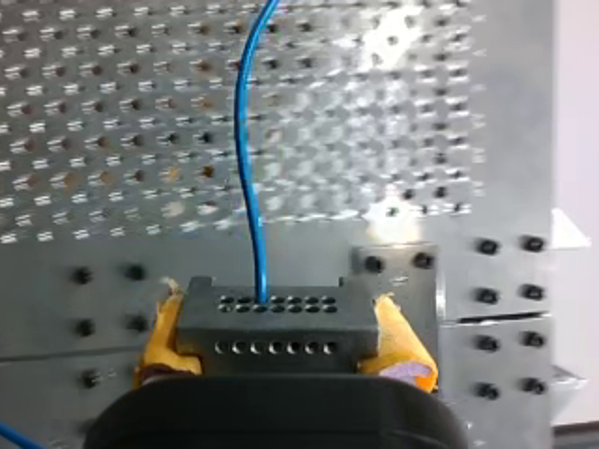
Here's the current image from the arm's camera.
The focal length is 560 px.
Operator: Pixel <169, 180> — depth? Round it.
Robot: 32 centimeters.
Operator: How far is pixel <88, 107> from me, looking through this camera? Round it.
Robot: 31 centimeters.
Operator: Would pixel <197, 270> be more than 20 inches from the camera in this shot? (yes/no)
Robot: No.
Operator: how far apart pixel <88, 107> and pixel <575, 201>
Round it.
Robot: 33 centimeters.
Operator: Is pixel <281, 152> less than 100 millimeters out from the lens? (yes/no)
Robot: No.
